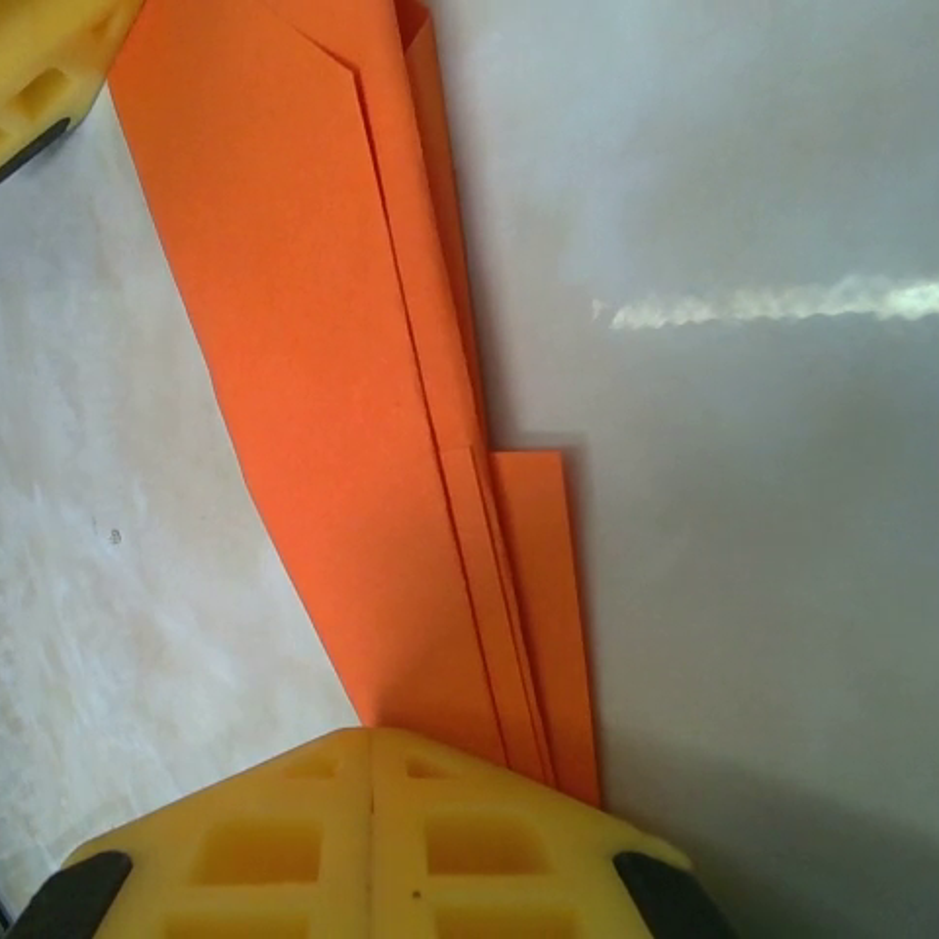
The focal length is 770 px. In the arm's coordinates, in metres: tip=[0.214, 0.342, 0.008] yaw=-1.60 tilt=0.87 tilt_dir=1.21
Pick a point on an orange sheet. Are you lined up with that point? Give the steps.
Orange sheet: at (284, 122)
Going straight down, the gripper lands at: (398, 758)
Gap right in the picture: about -0.009 m
Gap up in the picture: about 0.074 m
Picture right, in the arm's axes = (cos(yaw), sin(yaw)) = (cos(-1.60), sin(-1.60)) = (-0.029, -1.000)
Picture up, in the arm's axes = (-sin(yaw), cos(yaw)) = (1.000, -0.029)
Move = gap right * picture right + gap up * picture up = -0.009 * (-0.029, -1.000) + 0.074 * (1.000, -0.029) = (0.074, 0.007) m
Goal = tip + move = (0.214, 0.342) + (0.074, 0.007) = (0.288, 0.349) m
Length of the move = sqrt(0.074^2 + 0.007^2) = 0.074 m
Lined up (within 0.02 m)? 0.074 >= 0.02, so no
